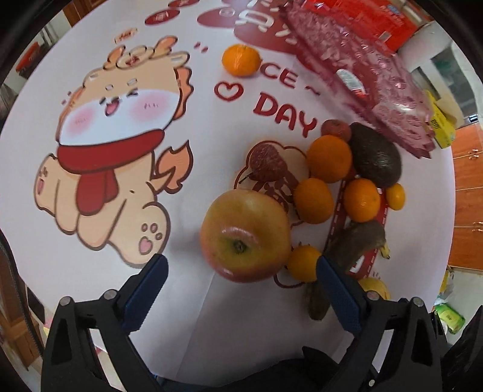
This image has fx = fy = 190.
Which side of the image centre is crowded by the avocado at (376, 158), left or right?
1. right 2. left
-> 1
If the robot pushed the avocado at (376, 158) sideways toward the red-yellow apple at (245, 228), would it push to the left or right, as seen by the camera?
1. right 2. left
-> 2
